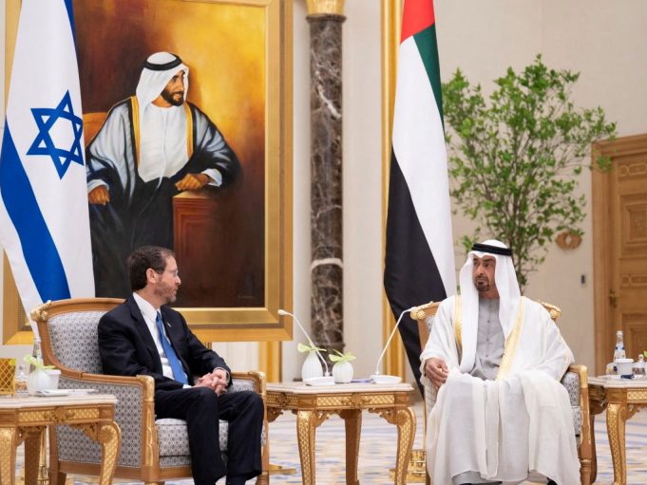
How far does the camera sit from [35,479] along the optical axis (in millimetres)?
5496

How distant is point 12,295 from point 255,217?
6.86 ft

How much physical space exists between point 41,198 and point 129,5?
114 inches

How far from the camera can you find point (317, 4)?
11312 mm

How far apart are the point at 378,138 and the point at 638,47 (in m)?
2.65

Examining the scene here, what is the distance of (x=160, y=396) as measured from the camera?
514 centimetres

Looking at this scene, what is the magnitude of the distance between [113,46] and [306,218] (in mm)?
3460

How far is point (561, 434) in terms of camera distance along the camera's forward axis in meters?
5.44

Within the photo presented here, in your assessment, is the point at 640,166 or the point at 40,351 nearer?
the point at 40,351

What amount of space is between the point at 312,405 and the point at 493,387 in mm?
834

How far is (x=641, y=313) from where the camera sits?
38.6 feet

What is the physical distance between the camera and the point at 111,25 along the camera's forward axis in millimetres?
8417

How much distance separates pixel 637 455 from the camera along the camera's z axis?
7.76m

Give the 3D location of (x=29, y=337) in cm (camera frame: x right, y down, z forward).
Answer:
(-179, 58, 747)

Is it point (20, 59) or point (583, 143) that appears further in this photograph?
point (583, 143)

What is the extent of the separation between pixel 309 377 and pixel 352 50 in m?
6.24

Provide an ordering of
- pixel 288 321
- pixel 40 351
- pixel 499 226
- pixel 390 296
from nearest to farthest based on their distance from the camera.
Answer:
pixel 40 351 < pixel 390 296 < pixel 288 321 < pixel 499 226

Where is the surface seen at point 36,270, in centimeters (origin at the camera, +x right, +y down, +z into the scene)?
(-138, 14, 590)

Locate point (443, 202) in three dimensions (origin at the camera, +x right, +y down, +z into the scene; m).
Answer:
(0.68, -0.23, 6.90)

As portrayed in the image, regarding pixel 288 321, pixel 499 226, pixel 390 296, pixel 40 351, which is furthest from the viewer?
pixel 499 226

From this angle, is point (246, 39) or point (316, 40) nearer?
point (246, 39)

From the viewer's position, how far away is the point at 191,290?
886 cm

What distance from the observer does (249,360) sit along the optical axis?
11.1 metres
